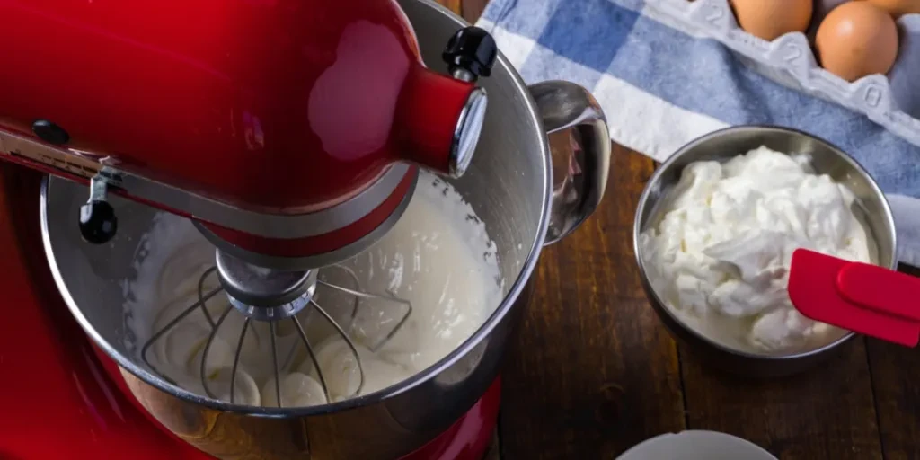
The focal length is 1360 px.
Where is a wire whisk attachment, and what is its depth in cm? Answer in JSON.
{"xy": [277, 331], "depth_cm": 60.1}
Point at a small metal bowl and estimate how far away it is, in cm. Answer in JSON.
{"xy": [725, 152], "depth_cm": 67.5}
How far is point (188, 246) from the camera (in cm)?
62.0
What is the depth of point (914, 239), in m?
0.674
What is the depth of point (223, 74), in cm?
40.2
